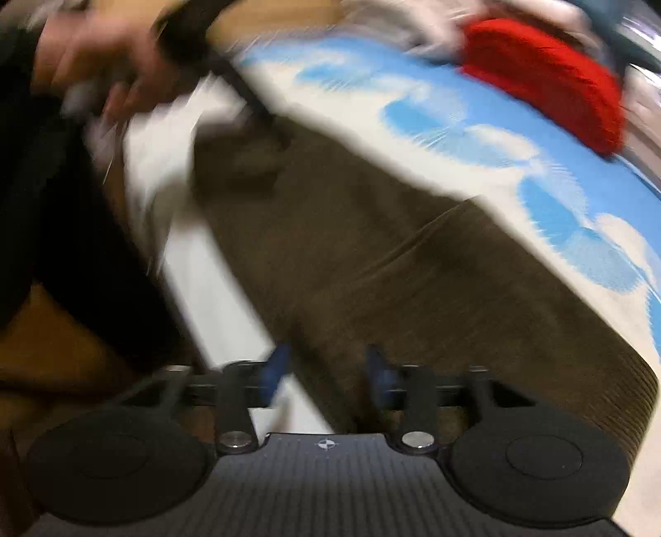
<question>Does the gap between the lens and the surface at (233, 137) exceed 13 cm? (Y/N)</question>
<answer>Y</answer>
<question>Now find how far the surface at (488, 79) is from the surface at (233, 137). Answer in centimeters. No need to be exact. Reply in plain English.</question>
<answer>They're about 84 cm apart.</answer>
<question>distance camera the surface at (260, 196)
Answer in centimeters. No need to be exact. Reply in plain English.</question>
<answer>It's 31 cm away.</answer>
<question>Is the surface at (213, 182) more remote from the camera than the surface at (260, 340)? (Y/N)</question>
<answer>Y</answer>
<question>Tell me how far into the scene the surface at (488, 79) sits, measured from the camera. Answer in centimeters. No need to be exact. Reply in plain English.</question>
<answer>Its depth is about 71 cm.</answer>
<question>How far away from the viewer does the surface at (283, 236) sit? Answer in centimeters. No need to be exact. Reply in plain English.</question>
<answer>28 cm.</answer>
